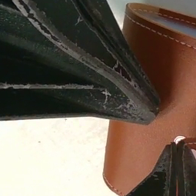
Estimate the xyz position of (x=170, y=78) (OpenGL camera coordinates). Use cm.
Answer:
(3.3, 0.9, -14.9)

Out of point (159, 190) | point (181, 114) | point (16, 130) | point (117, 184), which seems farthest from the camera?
point (16, 130)

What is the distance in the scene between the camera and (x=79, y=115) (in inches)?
5.91

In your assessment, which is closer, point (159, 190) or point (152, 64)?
point (159, 190)

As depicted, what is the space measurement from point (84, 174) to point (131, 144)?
80 mm

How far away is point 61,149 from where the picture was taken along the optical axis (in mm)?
243

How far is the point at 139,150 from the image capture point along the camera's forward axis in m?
0.171

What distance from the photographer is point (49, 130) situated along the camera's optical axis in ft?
0.792

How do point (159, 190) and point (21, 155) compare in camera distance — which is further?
point (21, 155)

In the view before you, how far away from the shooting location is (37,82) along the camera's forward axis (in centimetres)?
12.8

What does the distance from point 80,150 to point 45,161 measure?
0.035m

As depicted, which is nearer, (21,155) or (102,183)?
(102,183)

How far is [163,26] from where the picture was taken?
145 mm

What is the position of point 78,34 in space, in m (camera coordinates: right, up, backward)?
(-0.005, 0.019, -0.105)

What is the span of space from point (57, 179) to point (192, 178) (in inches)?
6.81

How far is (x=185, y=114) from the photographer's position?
15.0 centimetres

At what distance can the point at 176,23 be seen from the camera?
159 millimetres

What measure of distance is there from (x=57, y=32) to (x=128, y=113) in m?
0.061

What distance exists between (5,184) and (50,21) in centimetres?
22.4

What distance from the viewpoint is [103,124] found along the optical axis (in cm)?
21.6

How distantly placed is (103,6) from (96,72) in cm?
2.4

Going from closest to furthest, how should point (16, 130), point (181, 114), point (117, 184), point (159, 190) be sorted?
point (159, 190) → point (181, 114) → point (117, 184) → point (16, 130)

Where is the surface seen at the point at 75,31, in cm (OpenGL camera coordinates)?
(-0.6, 1.9, -10.3)
